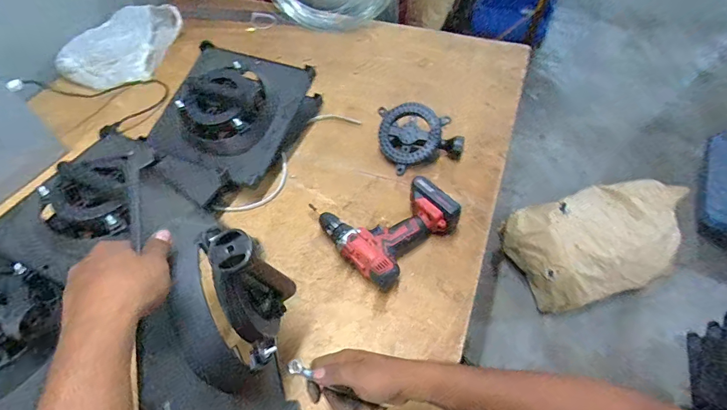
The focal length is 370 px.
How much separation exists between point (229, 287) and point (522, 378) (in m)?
0.34

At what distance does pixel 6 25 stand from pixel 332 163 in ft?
2.83

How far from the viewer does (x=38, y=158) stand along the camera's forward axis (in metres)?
0.84

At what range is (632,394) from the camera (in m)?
0.35

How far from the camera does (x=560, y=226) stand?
4.589 feet

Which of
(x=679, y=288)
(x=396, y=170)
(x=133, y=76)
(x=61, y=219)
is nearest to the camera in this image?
(x=61, y=219)

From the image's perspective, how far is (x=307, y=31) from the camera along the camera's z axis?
1.16 metres

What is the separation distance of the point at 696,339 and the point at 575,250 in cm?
51.8

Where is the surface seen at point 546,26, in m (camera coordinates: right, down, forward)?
(1.132, -1.103, 2.292)

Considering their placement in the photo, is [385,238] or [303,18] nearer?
[385,238]

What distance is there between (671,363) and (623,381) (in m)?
0.18

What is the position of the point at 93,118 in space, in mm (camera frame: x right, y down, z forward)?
(-700, -225, 961)

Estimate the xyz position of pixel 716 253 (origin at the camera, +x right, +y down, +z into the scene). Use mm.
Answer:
(1422, 197, 1495)

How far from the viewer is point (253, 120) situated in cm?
74.4

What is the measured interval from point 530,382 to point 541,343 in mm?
1163

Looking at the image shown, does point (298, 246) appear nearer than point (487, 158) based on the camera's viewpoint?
Yes

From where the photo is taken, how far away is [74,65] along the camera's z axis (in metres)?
1.02

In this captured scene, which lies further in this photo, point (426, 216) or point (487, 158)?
point (487, 158)

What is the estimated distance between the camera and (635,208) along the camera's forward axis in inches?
56.41

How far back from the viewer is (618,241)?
139.2cm

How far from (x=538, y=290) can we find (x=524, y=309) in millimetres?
91

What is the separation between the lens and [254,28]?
3.865 ft

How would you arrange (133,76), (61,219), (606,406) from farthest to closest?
(133,76) > (61,219) > (606,406)
